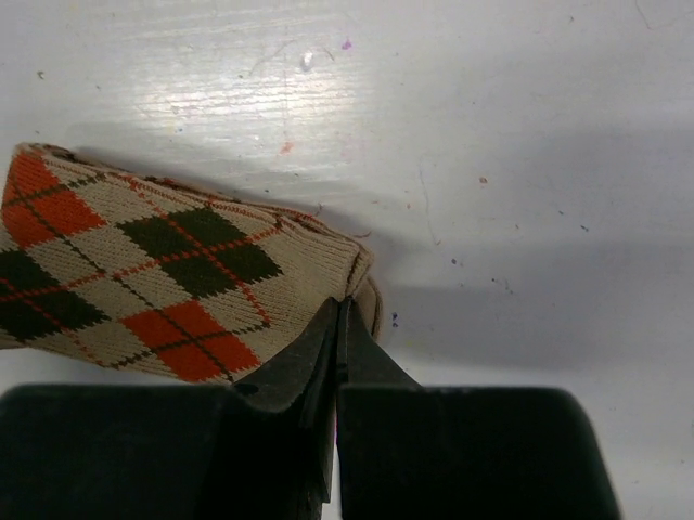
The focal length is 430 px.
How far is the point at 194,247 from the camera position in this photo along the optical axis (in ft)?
0.492

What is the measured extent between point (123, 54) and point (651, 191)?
19.8 centimetres

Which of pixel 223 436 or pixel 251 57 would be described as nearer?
pixel 223 436

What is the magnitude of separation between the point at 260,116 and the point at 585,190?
11.9 centimetres

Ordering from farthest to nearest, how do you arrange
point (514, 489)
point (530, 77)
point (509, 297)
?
1. point (509, 297)
2. point (530, 77)
3. point (514, 489)

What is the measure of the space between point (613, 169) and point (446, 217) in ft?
0.191

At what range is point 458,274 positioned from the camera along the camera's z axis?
162mm

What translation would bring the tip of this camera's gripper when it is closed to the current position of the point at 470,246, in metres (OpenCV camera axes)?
(0.048, -0.023, 0.010)

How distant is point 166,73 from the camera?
0.159 metres

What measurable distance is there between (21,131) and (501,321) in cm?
21.0

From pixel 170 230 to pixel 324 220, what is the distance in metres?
0.055

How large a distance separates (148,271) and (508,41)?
14.7cm

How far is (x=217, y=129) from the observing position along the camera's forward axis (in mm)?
162

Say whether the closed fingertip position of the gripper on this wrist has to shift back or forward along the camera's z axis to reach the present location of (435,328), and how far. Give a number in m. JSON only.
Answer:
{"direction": "forward", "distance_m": 0.020}

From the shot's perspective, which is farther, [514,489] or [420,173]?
[420,173]

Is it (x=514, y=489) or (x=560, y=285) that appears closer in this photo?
(x=514, y=489)

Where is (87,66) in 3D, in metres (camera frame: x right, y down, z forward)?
(-0.104, -0.074, 0.163)

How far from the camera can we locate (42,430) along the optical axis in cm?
3.2

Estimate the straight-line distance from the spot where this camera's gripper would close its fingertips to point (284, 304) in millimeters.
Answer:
22

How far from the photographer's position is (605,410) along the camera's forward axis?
0.549ft

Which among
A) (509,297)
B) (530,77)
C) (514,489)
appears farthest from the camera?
(509,297)

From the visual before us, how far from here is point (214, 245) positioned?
0.492 ft

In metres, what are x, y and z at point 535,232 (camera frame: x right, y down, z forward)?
(0.065, -0.009, 0.154)

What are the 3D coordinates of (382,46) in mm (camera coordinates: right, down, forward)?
(9, -73, 146)

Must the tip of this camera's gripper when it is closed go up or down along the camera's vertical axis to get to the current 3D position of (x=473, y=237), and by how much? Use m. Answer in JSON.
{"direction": "up", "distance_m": 0.026}

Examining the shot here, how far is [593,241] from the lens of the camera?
15.2 centimetres

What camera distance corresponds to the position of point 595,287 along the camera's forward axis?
15.6cm
